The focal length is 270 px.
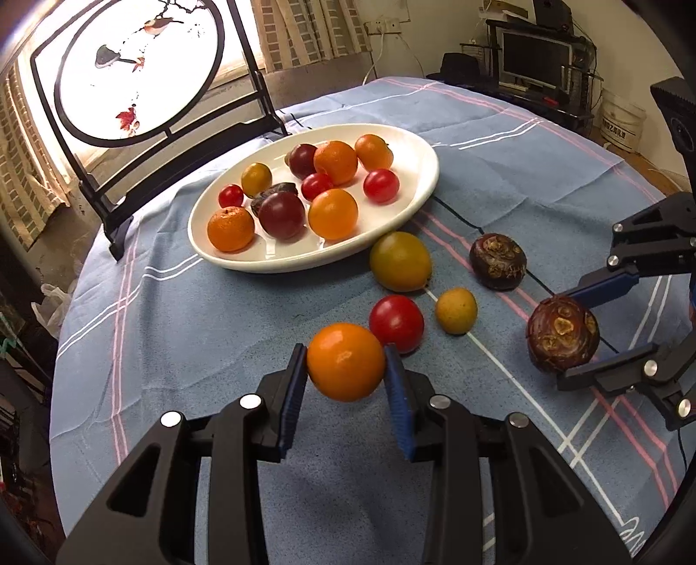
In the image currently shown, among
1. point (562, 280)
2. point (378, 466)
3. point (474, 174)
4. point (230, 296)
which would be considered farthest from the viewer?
point (474, 174)

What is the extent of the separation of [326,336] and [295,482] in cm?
8.1

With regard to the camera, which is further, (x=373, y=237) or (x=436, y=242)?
(x=436, y=242)

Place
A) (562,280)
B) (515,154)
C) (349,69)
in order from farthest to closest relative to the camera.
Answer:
(349,69) > (515,154) > (562,280)

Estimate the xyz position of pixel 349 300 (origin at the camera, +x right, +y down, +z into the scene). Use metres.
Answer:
(0.003, 0.010, 0.177)

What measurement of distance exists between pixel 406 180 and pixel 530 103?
0.97m

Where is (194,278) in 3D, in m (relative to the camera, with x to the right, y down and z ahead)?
(-0.142, -0.007, 0.226)

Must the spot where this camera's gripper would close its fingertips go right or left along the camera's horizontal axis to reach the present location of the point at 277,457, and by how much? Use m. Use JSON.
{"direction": "left", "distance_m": 0.019}

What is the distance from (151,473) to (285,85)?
122.3 cm

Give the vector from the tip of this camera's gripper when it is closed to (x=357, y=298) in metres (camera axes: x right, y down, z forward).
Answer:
(0.009, -0.026, 0.046)

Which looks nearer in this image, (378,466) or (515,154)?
(378,466)

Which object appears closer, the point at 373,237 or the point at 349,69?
the point at 373,237

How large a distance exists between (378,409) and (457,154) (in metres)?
0.28

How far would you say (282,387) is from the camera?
0.283 feet

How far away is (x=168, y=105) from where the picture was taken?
27.8 centimetres

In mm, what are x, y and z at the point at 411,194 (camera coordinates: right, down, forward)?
(59, -80, 219)

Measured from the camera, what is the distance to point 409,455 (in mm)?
66

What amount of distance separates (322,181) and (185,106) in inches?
12.12

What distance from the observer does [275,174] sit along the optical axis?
0.999ft

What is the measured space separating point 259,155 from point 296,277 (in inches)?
8.50

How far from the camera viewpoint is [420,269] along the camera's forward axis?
15.5 centimetres

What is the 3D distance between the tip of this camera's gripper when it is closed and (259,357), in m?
0.06

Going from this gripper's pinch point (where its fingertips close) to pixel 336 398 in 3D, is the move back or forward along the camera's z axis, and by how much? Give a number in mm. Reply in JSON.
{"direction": "back", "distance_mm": 28}

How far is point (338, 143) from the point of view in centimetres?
23.3

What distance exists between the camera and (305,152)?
0.26 meters

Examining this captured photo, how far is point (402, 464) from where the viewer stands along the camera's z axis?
0.11 meters

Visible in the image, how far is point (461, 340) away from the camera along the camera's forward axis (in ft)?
0.47
